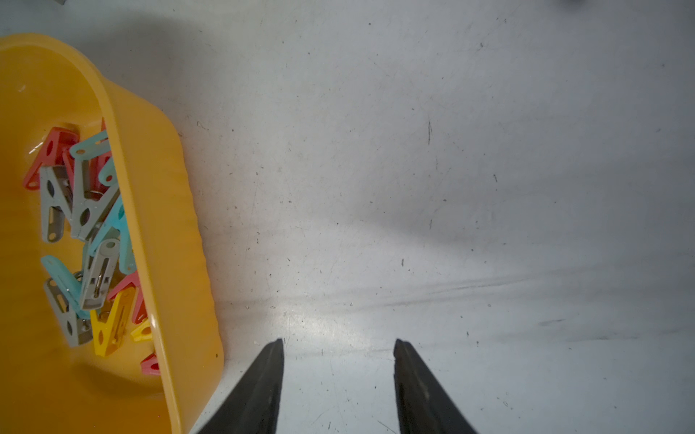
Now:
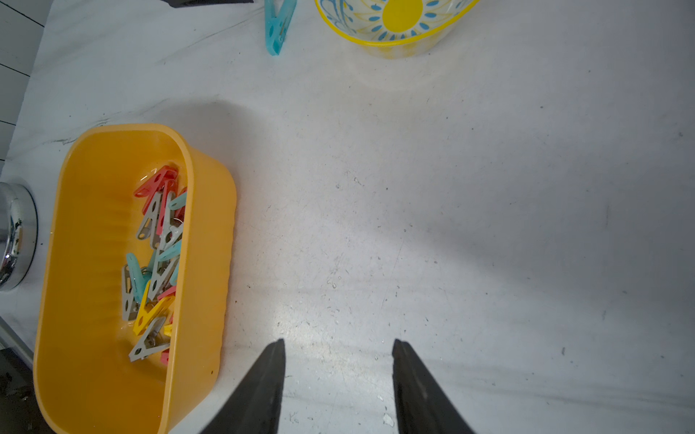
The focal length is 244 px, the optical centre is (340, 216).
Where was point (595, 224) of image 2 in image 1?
[421, 141]
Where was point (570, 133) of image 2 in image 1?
[396, 50]
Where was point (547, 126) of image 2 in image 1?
[376, 43]
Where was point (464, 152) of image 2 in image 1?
[302, 79]
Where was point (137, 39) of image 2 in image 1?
out of view
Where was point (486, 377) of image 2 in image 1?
[343, 301]
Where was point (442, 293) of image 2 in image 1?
[297, 231]
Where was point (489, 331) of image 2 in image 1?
[342, 259]
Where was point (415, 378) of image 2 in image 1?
on the gripper
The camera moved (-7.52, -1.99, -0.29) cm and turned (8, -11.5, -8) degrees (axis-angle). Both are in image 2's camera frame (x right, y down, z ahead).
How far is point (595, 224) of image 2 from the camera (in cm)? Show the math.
In image 1: (421, 141)
Lens distortion: small
Corrected for the turn = (421, 141) rotated by (-8, 11.5, 8) degrees = (485, 188)
Disparity in x = 485 - 595 = -110 px
Pixels from centre = 485 - 340 = 145 px
Depth = (focal length * move right - pixels from centre * move ahead) / disparity = (244 * (-7.52) - 145 * (-0.29)) / (-110) = (-1834.88 - (-42.05)) / (-110) = -1792.83 / (-110) = 16.3 cm
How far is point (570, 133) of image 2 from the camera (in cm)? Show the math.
In image 1: (396, 50)
Lens distortion: small, but non-square pixels can throw off triangulation
Depth ~ 16.7 cm
